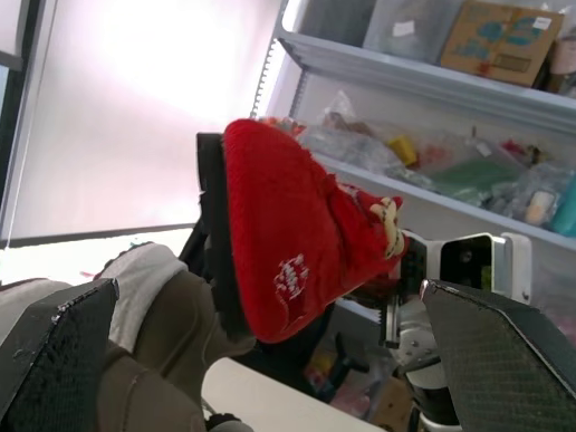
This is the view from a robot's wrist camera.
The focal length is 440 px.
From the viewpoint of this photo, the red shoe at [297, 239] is 6 inches away.
